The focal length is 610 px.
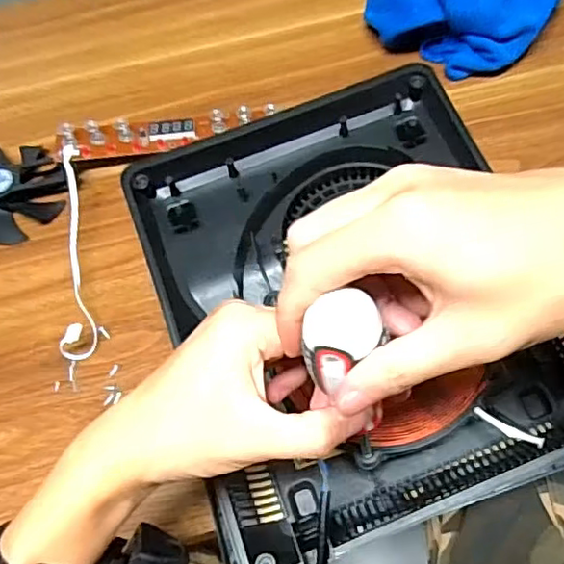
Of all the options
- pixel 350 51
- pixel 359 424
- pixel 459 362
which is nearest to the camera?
pixel 459 362

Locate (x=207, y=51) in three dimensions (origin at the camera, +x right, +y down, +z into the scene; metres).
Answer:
(-0.071, -0.230, 0.648)

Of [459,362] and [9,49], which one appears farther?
[9,49]

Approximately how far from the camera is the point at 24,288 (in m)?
0.56

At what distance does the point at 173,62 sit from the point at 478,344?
532 mm

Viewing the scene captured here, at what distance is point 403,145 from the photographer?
1.720 ft

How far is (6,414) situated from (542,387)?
0.42 m

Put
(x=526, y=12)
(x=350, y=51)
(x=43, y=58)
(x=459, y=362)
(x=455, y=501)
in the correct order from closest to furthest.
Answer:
(x=459, y=362)
(x=455, y=501)
(x=526, y=12)
(x=350, y=51)
(x=43, y=58)

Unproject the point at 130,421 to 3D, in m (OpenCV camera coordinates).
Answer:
(-0.070, 0.066, 0.292)

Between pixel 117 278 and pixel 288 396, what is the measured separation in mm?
278

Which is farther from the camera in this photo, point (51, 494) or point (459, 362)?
point (51, 494)

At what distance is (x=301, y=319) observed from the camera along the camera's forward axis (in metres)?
0.24

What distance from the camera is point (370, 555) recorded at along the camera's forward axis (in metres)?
1.09

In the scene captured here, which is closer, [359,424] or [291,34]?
[359,424]

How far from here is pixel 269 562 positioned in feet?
1.22

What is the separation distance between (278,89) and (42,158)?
23.1cm

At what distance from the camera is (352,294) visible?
9.23 inches

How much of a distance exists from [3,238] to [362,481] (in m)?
0.39

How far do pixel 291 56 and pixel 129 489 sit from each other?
0.48 meters

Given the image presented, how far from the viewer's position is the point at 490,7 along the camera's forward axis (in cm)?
55.9

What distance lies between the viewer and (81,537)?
0.28m

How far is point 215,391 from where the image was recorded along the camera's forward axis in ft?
0.94

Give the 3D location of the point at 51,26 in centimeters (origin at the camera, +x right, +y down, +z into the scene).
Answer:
(-24.1, -27.0, 71.1)
